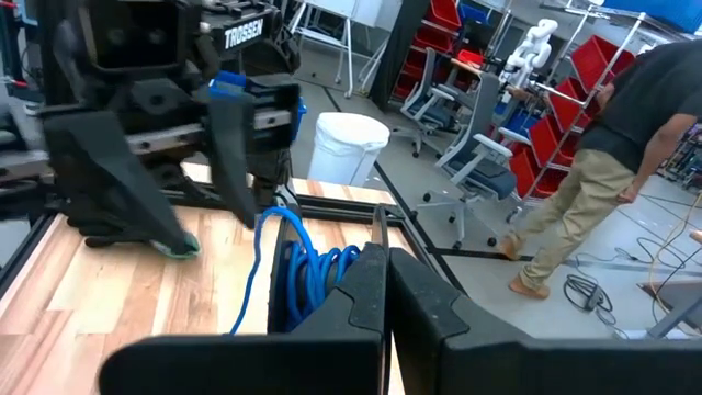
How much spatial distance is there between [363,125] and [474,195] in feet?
2.885

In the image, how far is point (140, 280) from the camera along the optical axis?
1.831ft

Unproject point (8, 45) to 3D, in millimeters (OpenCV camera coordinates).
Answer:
(-1878, -837, 1922)

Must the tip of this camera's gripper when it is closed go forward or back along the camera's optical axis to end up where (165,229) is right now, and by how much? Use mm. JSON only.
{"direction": "forward", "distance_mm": 45}

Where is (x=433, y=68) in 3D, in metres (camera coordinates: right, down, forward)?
(0.836, -1.347, 3.651)

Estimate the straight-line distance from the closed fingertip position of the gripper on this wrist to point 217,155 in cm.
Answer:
12.8

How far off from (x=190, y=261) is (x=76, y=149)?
0.511m

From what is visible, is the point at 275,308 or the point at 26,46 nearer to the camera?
the point at 275,308

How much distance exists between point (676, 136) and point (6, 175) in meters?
2.199

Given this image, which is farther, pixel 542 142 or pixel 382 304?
pixel 542 142

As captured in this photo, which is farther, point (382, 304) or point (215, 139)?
point (215, 139)

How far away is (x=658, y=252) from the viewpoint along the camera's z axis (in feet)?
11.458

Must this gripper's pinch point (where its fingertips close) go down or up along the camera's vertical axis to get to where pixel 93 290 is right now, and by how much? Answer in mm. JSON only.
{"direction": "down", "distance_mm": 116}

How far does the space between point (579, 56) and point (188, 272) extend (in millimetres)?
3234

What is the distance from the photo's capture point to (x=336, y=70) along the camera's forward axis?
5.227 metres

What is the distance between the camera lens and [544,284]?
7.520 feet

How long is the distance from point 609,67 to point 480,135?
124.9 centimetres

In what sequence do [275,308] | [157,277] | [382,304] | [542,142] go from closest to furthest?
[382,304] → [275,308] → [157,277] → [542,142]

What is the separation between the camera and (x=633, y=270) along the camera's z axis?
10.081 feet

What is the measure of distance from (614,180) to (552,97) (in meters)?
1.362

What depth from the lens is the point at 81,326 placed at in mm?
470

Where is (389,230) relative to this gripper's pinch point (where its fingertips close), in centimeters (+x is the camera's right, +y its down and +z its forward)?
(8.5, 6.3, 80.7)

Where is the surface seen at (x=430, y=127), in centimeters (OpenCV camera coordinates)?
(83.2, -76.4, 379.9)

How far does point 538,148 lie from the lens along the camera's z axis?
2998 millimetres

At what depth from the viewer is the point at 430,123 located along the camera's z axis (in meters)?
3.763

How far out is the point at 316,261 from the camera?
10.9cm

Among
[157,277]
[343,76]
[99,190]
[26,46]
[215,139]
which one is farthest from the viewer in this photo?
[343,76]
